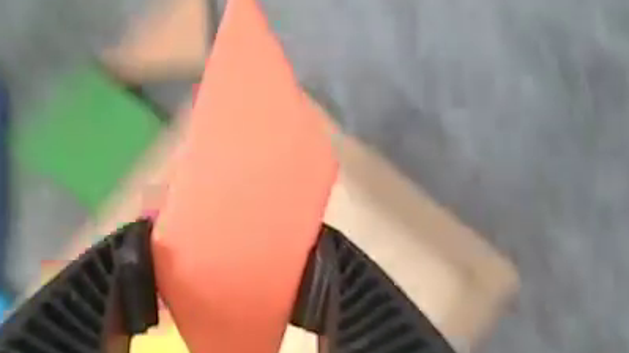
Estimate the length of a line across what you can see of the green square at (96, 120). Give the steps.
Physical size ~ 3.4 cm
Opposite edges: (51, 176), (123, 88)
Size in pixels = sqrt((123 - 51)**2 + (176 - 88)**2) = 114 px
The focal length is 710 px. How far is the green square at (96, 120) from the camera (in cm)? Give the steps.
Depth = focal length * physical size / size in pixels = 710 * 3.4 / 114 = 21.2 cm
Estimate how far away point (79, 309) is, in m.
0.102
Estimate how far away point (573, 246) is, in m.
0.254
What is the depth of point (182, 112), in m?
0.234
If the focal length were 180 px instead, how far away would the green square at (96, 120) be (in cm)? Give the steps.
Depth = focal length * physical size / size in pixels = 180 * 3.4 / 114 = 5.4 cm
